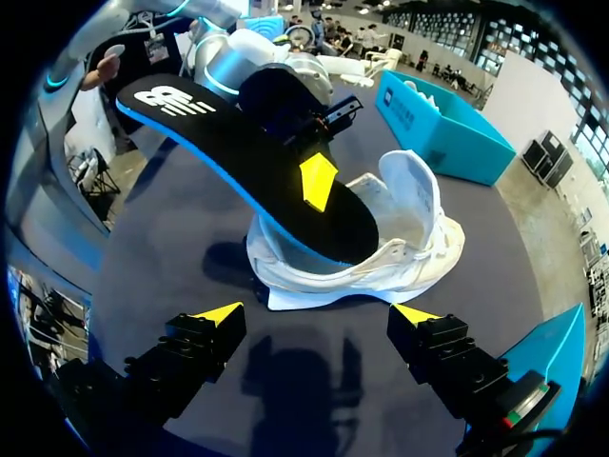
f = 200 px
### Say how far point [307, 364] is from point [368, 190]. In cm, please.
19.6 cm

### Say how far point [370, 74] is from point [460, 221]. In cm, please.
257.8 cm

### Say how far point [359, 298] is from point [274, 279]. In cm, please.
12.1 cm

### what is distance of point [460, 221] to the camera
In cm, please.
32.0 cm

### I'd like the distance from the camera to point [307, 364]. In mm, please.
191 mm

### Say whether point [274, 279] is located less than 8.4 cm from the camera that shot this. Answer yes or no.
no

